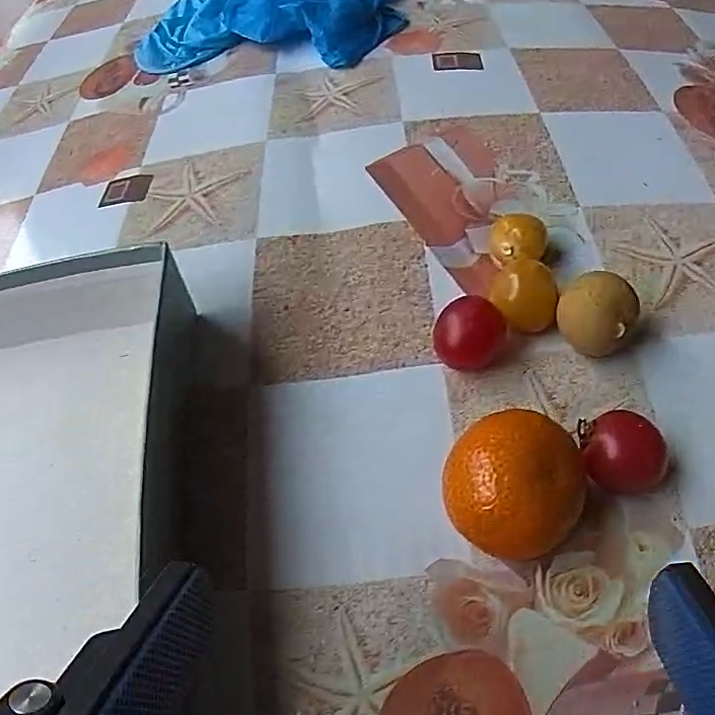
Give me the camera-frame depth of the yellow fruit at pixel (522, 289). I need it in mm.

Close to 192 mm.

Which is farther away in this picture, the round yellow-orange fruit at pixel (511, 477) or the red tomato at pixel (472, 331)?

Looks like the red tomato.

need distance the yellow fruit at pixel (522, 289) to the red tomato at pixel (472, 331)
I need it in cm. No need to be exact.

Around 2 cm.

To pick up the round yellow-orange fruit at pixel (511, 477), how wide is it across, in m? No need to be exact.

About 0.04 m.

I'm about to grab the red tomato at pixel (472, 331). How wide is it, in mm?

22 mm, roughly.

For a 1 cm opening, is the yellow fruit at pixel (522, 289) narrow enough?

no

